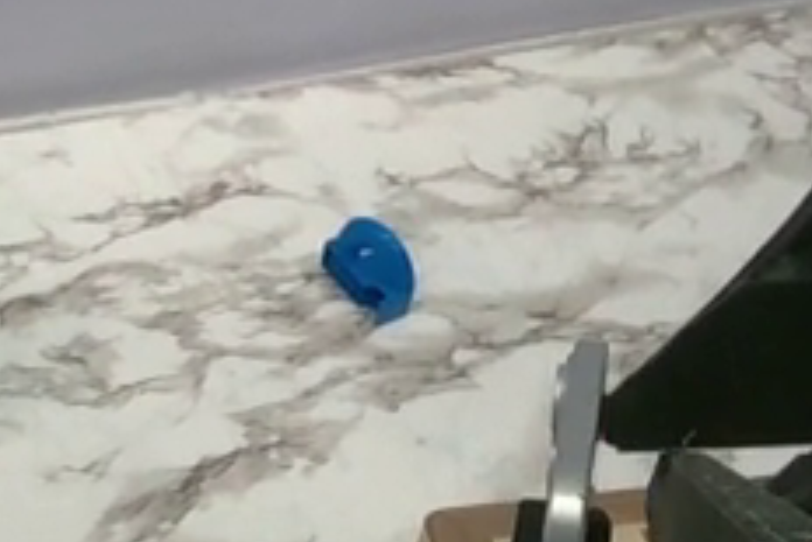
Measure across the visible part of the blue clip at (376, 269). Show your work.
Real size ≈ 4.7 cm
Edge pixels: (341, 234), (410, 303)
Apparent size = √((410 - 341)² + (303 - 234)²) = 98 px
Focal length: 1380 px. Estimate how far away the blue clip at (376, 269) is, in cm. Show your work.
Depth = focal length · real size / apparent size = 1380 · 4.7 / 98 = 66.2 cm
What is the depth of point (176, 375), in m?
0.612
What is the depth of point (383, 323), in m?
0.653
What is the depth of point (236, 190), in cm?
70.6
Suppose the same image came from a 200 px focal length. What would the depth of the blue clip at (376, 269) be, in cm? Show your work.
Depth = focal length · real size / apparent size = 200 · 4.7 / 98 = 9.6 cm
